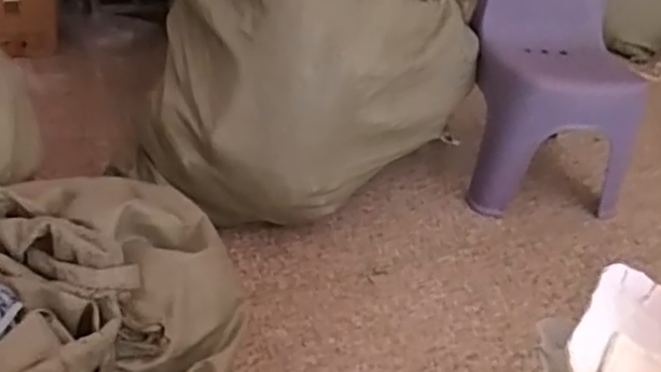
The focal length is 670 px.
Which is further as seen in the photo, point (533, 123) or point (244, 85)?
point (533, 123)

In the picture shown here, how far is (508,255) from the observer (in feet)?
4.438

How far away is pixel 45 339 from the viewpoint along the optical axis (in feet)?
2.194

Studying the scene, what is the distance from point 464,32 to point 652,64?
1.039 m

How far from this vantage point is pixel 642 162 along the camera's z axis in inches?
64.42

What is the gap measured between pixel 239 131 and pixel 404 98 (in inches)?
12.06

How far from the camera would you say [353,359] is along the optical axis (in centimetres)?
111.5

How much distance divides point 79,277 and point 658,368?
0.577m

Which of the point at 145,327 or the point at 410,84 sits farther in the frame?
the point at 410,84

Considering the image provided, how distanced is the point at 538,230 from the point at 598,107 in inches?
11.46

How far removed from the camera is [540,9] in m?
1.412

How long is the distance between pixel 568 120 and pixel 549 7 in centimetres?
25.2

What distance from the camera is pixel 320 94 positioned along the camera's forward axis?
3.802ft

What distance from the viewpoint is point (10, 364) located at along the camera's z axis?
24.55 inches

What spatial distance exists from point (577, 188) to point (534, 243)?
0.805 ft

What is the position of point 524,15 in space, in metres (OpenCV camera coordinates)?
(0.411, -0.361, 1.421)

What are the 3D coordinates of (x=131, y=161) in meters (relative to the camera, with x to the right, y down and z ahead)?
(-0.425, -0.053, 1.420)

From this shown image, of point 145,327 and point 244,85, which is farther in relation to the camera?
point 244,85

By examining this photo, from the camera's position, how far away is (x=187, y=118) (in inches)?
48.16

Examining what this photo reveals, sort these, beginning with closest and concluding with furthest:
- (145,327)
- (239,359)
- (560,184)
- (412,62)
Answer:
(145,327)
(239,359)
(412,62)
(560,184)

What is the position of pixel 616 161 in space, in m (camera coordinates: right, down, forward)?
(0.595, -0.053, 1.422)

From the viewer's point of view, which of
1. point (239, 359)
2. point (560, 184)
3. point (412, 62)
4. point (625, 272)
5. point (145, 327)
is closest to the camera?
point (625, 272)

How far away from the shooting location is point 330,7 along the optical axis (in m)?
1.126
